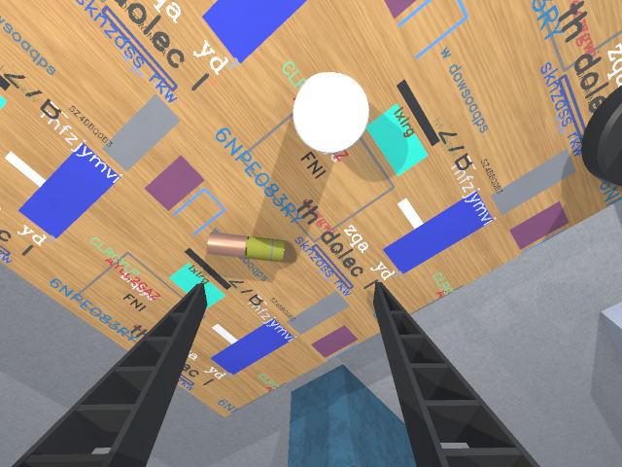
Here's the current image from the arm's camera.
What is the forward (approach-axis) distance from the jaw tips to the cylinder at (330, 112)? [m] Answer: Estimated 0.094 metres.
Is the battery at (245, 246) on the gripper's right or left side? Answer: Pretty sure it's left.
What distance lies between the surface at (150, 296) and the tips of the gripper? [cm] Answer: Close to 26.3 centimetres.
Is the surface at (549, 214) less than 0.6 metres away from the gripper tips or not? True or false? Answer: true
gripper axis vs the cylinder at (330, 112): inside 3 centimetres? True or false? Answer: false
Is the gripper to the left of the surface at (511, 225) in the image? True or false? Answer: true
